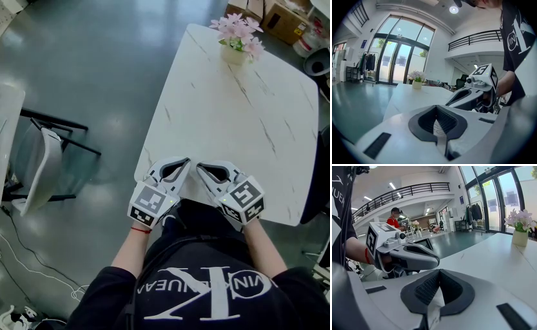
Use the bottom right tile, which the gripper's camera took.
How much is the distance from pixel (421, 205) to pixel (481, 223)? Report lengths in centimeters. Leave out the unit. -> 437.8
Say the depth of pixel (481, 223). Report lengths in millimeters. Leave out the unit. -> 2598
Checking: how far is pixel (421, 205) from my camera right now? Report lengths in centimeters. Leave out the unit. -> 407.8
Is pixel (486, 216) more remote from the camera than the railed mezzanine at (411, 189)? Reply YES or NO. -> NO
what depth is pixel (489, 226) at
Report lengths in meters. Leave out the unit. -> 2.112
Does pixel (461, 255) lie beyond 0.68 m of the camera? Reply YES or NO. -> NO
